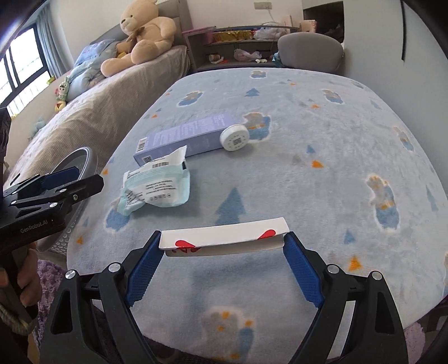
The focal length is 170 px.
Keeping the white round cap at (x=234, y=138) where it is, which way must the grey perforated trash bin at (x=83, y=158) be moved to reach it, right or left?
right

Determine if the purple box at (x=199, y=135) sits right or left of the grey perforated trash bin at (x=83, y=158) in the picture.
right

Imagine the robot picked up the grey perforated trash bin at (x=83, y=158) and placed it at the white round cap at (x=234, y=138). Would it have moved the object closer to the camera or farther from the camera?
closer

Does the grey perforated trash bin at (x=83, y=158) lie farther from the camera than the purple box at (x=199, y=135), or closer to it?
farther

